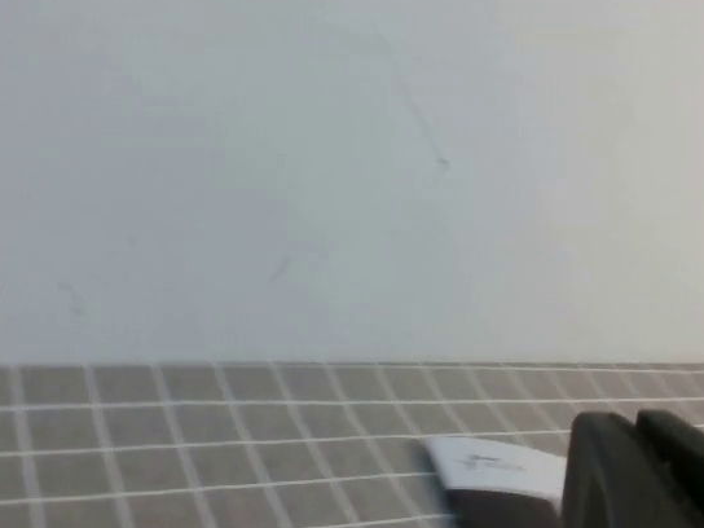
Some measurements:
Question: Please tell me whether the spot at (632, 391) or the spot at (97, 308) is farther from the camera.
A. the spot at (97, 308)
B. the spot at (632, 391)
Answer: B

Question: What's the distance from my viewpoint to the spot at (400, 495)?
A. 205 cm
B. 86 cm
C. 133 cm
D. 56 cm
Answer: D

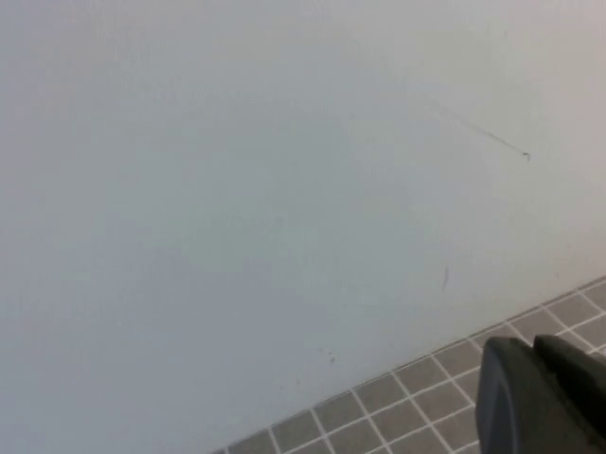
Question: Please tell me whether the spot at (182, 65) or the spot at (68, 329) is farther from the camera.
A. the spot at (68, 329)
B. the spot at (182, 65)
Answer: A

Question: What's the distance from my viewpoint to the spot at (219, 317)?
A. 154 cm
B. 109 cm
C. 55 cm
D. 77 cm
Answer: C

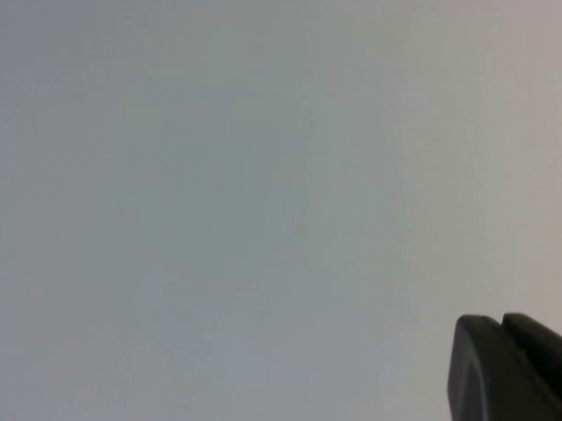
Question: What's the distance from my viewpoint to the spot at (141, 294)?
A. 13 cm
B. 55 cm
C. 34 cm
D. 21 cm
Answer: B

